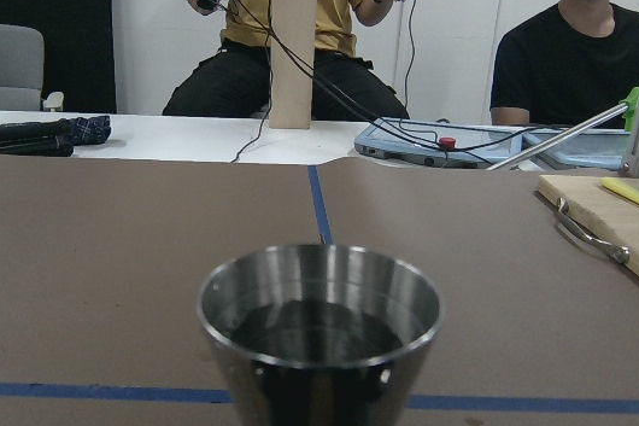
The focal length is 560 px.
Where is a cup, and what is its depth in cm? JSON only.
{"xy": [320, 351], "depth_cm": 12.8}
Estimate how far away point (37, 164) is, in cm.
64.1
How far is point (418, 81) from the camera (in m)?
2.54
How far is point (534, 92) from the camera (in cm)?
150.1
